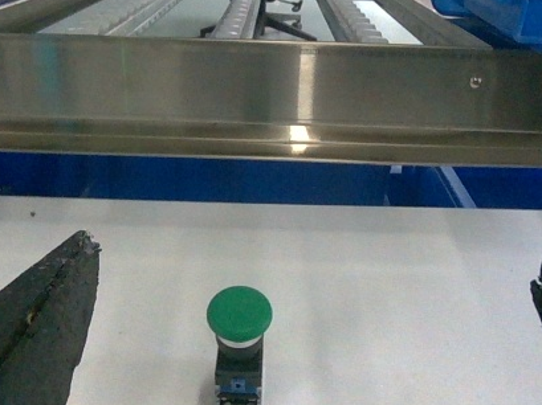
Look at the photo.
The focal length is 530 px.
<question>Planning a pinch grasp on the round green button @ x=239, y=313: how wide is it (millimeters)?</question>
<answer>38 mm</answer>
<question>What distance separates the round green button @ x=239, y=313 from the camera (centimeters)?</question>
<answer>30.9 cm</answer>
